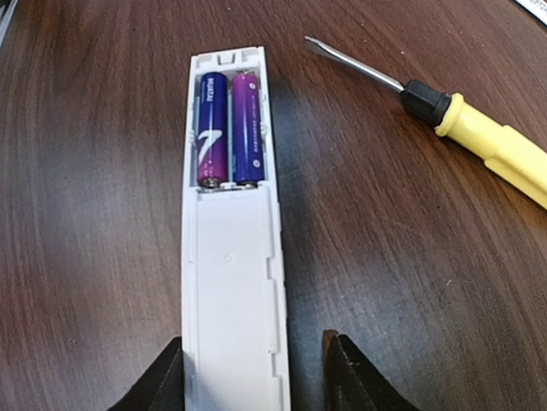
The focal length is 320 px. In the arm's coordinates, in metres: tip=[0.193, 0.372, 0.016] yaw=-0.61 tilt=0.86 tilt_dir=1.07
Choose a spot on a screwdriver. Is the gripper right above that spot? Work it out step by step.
Screwdriver: pixel (508, 153)
Going straight down, the gripper lands at: (259, 352)
Error right in the image ≈ 0.099 m
Error up in the image ≈ 0.059 m
Image right, in the arm's axes = (cos(yaw), sin(yaw)) = (cos(-0.61), sin(-0.61)) = (0.820, -0.573)
Image up, in the arm's axes = (-sin(yaw), cos(yaw)) = (0.573, 0.820)
Move = error right × image right + error up × image up = 0.099 × (0.820, -0.573) + 0.059 × (0.573, 0.820) = (0.115, -0.008) m
New position = tip + move = (0.193, 0.372) + (0.115, -0.008) = (0.308, 0.364) m
Length of the move = √(0.115² + (-0.008)²) = 0.115 m
Lined up (within 0.02 m)? 0.115 ≥ 0.02, so no
